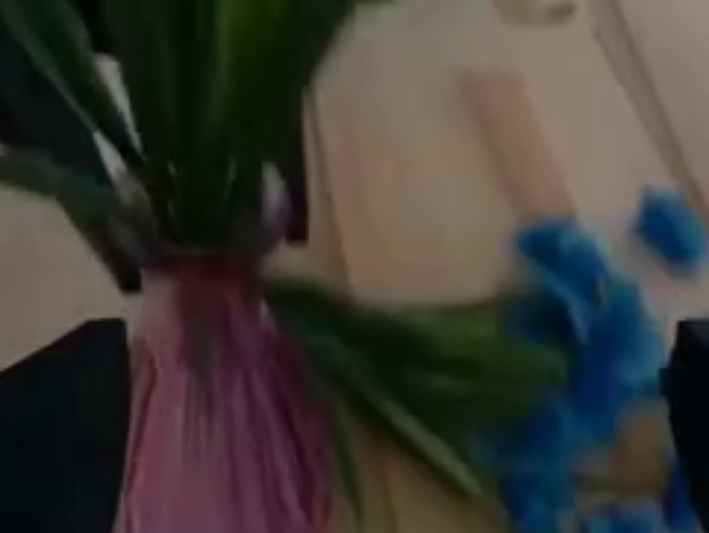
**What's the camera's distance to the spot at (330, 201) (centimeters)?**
Approximately 36.9cm

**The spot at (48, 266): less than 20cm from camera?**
No

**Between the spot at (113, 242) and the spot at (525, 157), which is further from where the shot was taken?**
The spot at (525, 157)

